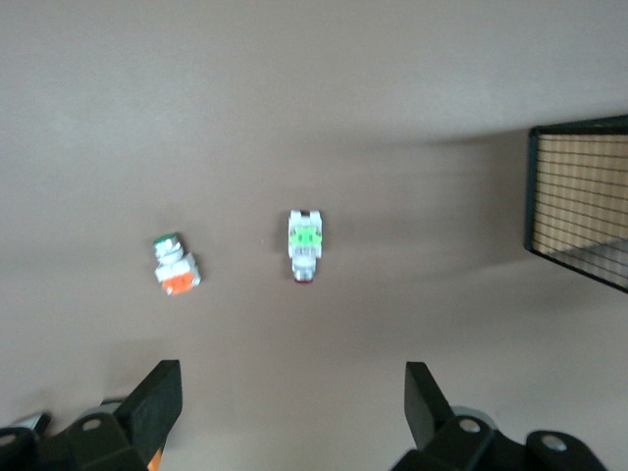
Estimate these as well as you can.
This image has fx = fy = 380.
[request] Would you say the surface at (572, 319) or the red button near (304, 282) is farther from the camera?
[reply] The surface at (572, 319).
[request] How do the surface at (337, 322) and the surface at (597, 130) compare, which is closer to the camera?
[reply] The surface at (597, 130).
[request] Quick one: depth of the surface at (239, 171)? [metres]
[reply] 0.43 meters.
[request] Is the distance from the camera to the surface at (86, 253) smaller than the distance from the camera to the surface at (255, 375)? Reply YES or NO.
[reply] YES.
